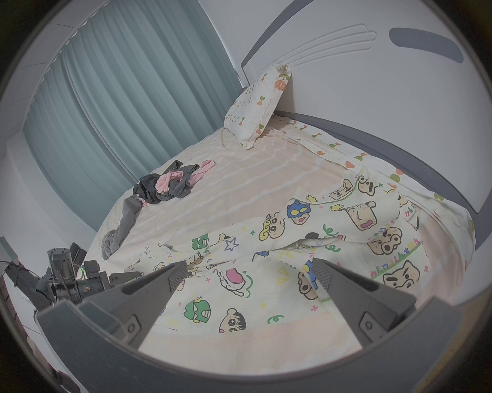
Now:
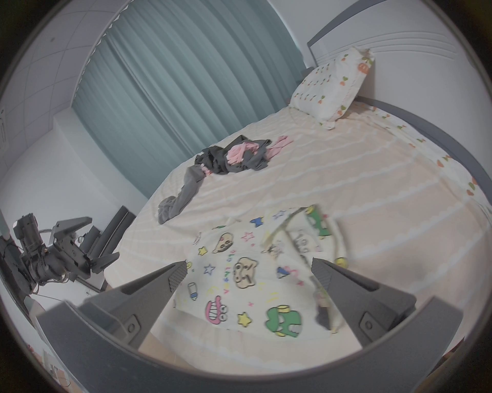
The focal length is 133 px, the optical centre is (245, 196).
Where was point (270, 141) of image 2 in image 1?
[197, 166]
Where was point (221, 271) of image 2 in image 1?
hidden
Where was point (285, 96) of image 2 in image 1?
[223, 116]
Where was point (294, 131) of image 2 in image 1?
[218, 154]
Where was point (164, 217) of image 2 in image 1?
[107, 252]
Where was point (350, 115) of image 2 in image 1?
[269, 132]
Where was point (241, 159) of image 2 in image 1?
[167, 188]
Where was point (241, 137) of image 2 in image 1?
[176, 162]
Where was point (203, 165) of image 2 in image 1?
[138, 195]
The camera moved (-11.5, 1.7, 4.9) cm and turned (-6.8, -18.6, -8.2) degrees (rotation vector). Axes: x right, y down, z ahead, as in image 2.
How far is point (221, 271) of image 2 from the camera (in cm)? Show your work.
In image 1: hidden, so can't triangulate
Depth by eye ~ 20.9 cm
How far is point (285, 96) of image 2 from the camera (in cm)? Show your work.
In image 1: (223, 116)
Lens distortion: too large to triangulate
Depth by eye ~ 121.0 cm
